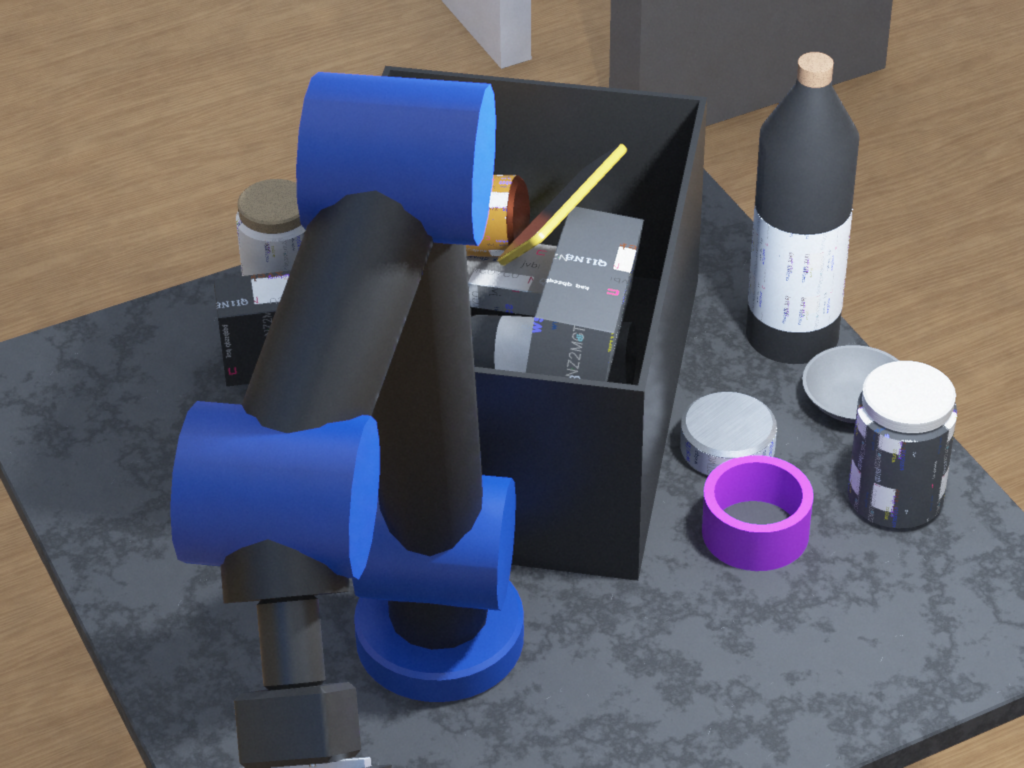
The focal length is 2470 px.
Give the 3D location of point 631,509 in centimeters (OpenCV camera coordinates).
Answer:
(9.9, 10.4, 204.7)

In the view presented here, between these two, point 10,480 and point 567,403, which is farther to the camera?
point 10,480

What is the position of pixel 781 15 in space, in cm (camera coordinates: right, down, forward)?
(40.0, -54.7, 366.3)

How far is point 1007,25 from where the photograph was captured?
12.879 ft

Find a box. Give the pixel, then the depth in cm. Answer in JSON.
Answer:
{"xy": [585, 296], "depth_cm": 203.8}

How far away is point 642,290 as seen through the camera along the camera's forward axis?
237.9 centimetres

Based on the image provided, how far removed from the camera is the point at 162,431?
224.7 centimetres

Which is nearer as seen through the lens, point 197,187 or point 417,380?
point 417,380

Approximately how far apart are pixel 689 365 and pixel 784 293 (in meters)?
0.119

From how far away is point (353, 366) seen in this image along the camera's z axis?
62.34 inches

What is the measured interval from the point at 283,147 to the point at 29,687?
1.082 metres

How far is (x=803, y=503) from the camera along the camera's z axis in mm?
2102

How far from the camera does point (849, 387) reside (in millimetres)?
2273

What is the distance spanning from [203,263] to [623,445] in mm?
1620

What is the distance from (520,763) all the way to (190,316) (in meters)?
0.630

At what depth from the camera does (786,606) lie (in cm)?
207.9

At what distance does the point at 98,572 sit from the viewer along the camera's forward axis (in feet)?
6.949

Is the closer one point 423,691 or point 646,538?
point 423,691
